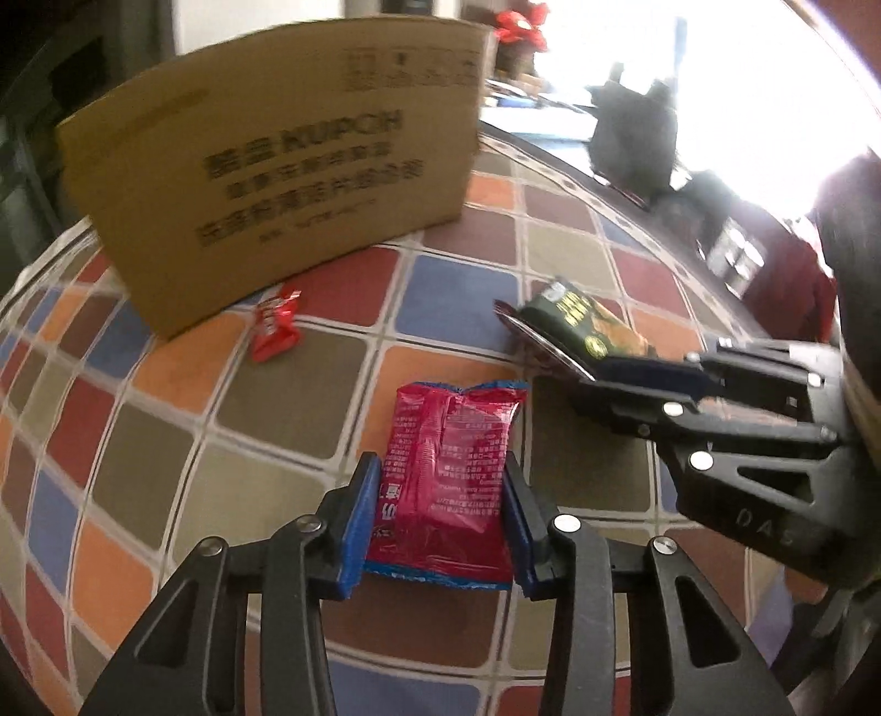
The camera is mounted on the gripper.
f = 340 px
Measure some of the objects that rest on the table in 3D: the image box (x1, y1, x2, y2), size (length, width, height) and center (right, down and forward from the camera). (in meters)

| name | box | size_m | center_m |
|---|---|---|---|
| small red candy wrapper | [251, 290, 301, 362] | [0.037, 0.027, 0.016] | [-0.088, -0.019, 0.165] |

